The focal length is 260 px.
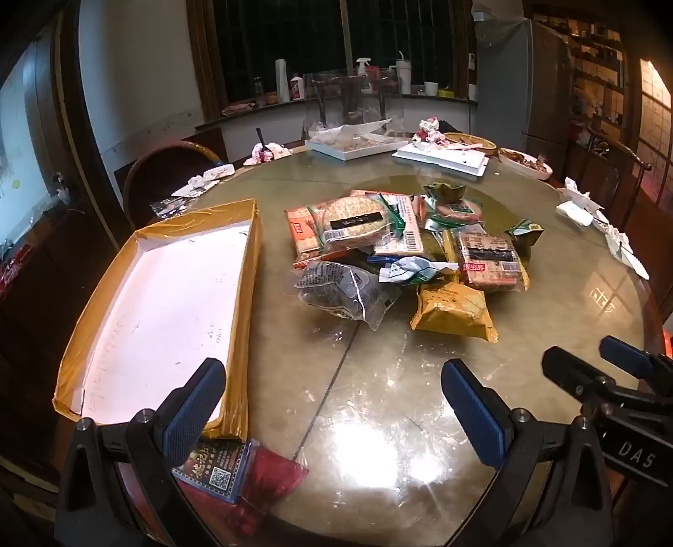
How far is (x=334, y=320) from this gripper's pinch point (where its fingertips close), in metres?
0.148

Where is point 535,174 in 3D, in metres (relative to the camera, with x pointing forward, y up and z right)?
(0.554, 0.334, 0.611)

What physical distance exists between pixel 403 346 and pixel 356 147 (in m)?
0.529

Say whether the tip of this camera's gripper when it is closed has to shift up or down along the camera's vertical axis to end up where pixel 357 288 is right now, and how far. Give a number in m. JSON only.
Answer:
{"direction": "up", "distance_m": 0.032}

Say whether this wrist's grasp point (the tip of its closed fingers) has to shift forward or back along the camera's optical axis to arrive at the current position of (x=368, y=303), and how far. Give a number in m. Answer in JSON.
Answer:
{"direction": "forward", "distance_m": 0.083}

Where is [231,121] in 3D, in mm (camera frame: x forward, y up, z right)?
(1228, 971, -608)

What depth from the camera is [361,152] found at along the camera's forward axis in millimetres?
589

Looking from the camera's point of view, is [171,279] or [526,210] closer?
[171,279]

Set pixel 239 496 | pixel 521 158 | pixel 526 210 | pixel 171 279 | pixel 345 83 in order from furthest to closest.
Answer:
pixel 521 158
pixel 345 83
pixel 526 210
pixel 171 279
pixel 239 496

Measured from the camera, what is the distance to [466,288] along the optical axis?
218 millimetres

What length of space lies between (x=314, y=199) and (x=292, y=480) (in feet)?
1.483

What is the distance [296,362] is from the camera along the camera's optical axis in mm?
244

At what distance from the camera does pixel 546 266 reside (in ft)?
0.994

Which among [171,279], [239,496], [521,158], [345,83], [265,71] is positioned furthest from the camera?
[265,71]

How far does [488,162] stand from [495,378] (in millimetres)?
685

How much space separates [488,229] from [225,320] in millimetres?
383

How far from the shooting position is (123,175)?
115.7 cm

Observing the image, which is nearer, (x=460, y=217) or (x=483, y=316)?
(x=483, y=316)

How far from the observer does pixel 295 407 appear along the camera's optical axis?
0.693 ft

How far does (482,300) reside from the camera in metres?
0.207

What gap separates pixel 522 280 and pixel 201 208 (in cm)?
61.1

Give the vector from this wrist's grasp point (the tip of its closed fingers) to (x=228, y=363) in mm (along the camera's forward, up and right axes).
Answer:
(31, -19, -72)

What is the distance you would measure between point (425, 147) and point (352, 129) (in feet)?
0.620

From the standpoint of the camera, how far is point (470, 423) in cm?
7.6

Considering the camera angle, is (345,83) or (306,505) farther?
(345,83)

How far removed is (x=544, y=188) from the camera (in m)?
0.509

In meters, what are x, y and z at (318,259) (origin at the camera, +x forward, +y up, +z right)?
(0.282, 0.028, -0.016)
